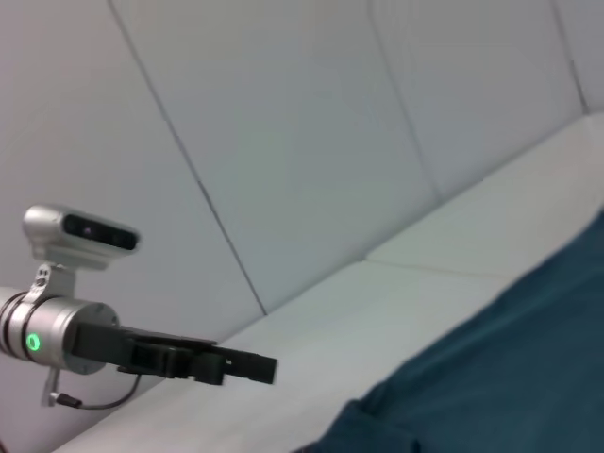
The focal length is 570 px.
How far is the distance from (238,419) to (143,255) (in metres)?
0.31

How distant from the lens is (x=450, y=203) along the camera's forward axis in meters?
1.01

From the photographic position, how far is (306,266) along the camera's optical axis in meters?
0.94

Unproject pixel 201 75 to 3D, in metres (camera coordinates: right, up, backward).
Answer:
(-0.157, 0.229, -0.851)

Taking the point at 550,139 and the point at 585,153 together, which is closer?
the point at 585,153

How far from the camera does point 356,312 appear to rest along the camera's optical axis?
754 mm

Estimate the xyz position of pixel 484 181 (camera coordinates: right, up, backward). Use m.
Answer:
(0.320, 0.087, -1.039)

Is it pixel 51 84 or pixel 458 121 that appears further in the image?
pixel 458 121

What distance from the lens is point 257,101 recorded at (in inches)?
35.05

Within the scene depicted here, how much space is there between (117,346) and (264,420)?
24.6 centimetres

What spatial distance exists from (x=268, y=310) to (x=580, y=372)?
0.55m

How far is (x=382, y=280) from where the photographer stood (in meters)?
0.82

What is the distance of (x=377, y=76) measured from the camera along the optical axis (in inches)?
38.45

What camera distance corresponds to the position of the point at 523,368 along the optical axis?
0.48m

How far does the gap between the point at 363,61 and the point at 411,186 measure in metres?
0.23

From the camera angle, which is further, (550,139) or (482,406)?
(550,139)

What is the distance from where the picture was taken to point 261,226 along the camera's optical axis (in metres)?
0.91

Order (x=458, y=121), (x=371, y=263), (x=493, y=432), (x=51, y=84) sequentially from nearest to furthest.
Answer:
(x=493, y=432) → (x=51, y=84) → (x=371, y=263) → (x=458, y=121)

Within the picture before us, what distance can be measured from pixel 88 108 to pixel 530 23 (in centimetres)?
81.2

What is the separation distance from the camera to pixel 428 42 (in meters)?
1.01

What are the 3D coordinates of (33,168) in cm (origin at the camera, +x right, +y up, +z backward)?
(-36.3, 8.1, -76.4)

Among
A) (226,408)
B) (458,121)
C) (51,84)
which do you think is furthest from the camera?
(458,121)

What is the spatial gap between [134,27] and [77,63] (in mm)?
93
